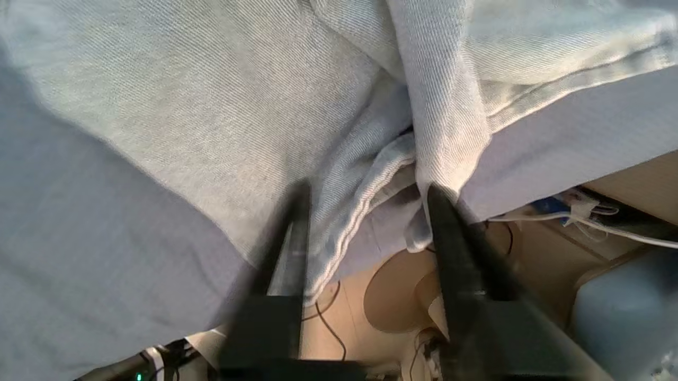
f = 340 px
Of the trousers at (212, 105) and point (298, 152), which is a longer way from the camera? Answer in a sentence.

Between the trousers at (212, 105) and point (298, 152), the more distant from the lens is point (298, 152).

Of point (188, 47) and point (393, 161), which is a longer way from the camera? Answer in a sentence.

Between point (188, 47) and point (393, 161), the more distant from the lens is point (393, 161).

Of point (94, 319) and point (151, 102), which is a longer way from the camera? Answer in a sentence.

Between point (94, 319) and point (151, 102), the more distant from the lens is point (94, 319).

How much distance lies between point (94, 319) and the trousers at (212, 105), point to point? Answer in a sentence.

A straight line from point (94, 319) to the trousers at (212, 105) would be 142 millimeters long.

